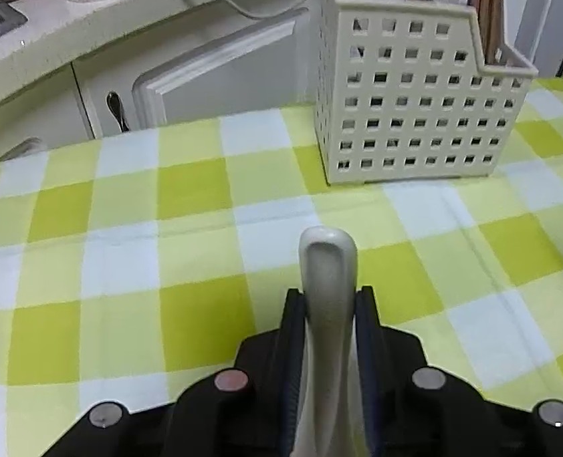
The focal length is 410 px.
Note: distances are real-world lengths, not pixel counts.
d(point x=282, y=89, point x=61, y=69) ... 15.0 inches
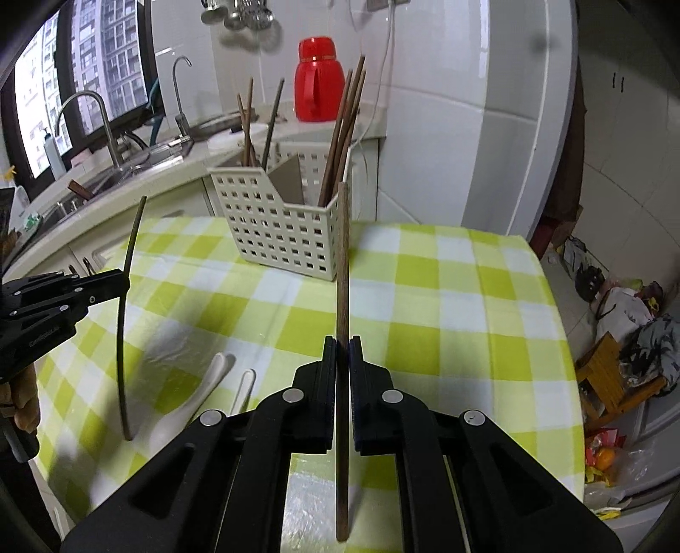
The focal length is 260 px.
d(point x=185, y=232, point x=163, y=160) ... 11.4 inches
